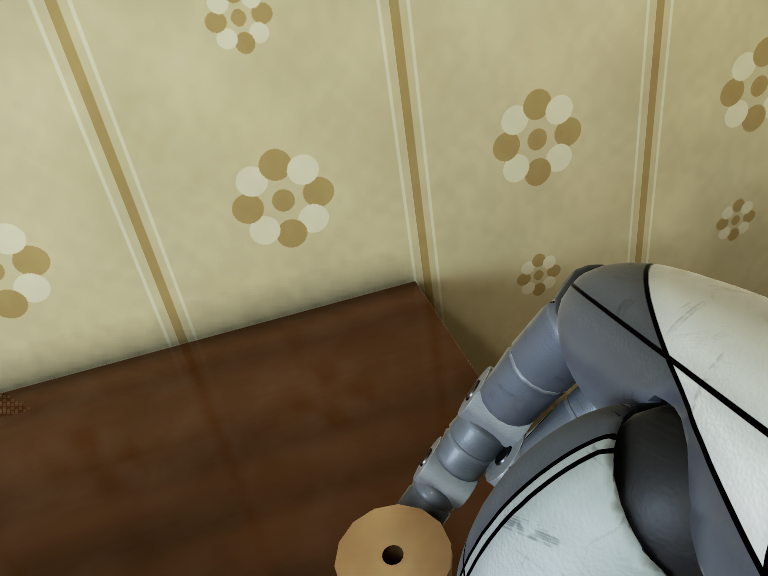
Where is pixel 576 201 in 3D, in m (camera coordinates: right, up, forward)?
(0.208, 0.094, 0.670)

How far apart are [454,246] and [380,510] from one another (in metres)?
0.494

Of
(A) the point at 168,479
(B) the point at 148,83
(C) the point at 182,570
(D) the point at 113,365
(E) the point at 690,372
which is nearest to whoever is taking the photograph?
(E) the point at 690,372

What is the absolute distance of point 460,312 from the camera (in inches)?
27.56

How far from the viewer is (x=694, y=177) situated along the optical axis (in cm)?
69.8

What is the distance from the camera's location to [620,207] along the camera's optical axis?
69.0 centimetres

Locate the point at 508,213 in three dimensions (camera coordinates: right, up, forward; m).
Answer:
(0.132, 0.079, 0.654)

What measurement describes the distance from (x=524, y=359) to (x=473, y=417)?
29 millimetres

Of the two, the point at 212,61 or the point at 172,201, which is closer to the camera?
the point at 212,61

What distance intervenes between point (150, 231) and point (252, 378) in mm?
162

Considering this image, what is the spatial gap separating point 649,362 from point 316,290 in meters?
0.556

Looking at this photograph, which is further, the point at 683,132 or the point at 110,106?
the point at 683,132

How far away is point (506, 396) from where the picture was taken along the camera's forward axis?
0.523 feet

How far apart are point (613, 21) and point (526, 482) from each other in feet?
1.967

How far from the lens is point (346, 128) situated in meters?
0.562

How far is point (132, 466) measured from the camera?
48.2 centimetres

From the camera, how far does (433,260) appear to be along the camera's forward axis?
65.6 cm

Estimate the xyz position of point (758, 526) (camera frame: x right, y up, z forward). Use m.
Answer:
(0.037, -0.023, 0.061)

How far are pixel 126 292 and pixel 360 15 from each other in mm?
328

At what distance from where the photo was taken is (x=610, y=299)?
110 millimetres

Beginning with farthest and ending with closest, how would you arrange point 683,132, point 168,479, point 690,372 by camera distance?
1. point 683,132
2. point 168,479
3. point 690,372

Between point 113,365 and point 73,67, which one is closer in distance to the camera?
point 73,67

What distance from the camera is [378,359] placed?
0.552 m
